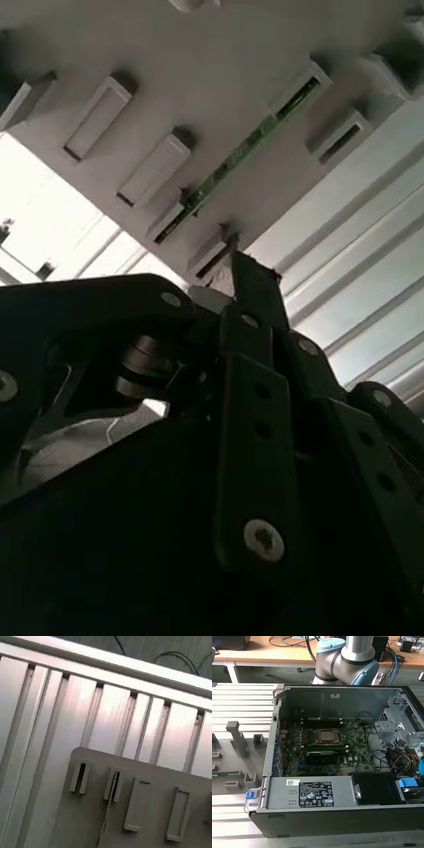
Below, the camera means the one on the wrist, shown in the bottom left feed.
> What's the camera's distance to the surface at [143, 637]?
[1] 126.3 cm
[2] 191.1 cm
1
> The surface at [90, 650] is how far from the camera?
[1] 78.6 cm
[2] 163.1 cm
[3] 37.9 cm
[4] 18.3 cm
3
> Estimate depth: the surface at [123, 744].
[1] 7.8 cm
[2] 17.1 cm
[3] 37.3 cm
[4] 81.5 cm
3
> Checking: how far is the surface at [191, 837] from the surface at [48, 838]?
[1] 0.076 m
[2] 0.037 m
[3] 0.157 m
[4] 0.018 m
3
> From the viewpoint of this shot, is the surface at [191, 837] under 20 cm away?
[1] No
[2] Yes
1
